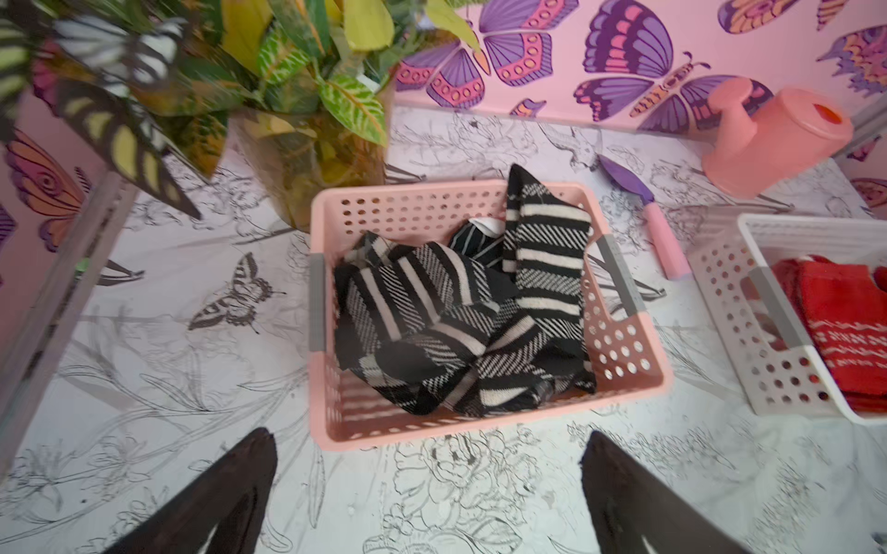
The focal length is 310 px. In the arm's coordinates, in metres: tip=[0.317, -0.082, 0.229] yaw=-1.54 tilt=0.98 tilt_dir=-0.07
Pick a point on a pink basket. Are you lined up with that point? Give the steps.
Pink basket: pixel (414, 214)
Going straight down, the gripper lands at: (393, 452)
Offset right in the picture ≈ 0.008 m
Offset up in the picture ≈ 0.215 m
Picture right, in the arm's axes = (cos(yaw), sin(yaw)) = (cos(-1.54), sin(-1.54)) = (0.031, -1.000)
Picture up, in the arm's axes = (-sin(yaw), cos(yaw)) = (1.000, 0.031)
Move = offset right * picture right + offset up * picture up = 0.008 * (0.031, -1.000) + 0.215 * (1.000, 0.031) = (0.215, -0.001) m
Target = tip + move = (0.317, -0.082) + (0.215, -0.001) = (0.532, -0.083) m
Length of the move = sqrt(0.215^2 + (-0.001)^2) = 0.215 m
Lined up (within 0.02 m)? 0.215 >= 0.02, so no
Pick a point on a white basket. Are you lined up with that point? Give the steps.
White basket: pixel (786, 379)
Going straight down, the gripper lands at: (393, 452)
Offset right in the picture ≈ 0.390 m
Offset up in the picture ≈ 0.060 m
Picture right, in the arm's axes = (cos(yaw), sin(yaw)) = (cos(-1.54), sin(-1.54)) = (0.031, -1.000)
Picture up, in the arm's axes = (-sin(yaw), cos(yaw)) = (1.000, 0.031)
Move = offset right * picture right + offset up * picture up = 0.390 * (0.031, -1.000) + 0.060 * (1.000, 0.031) = (0.072, -0.388) m
Target = tip + move = (0.317, -0.082) + (0.072, -0.388) = (0.389, -0.470) m
Length of the move = sqrt(0.072^2 + (-0.388)^2) = 0.395 m
Lined up (within 0.02 m)? 0.395 >= 0.02, so no
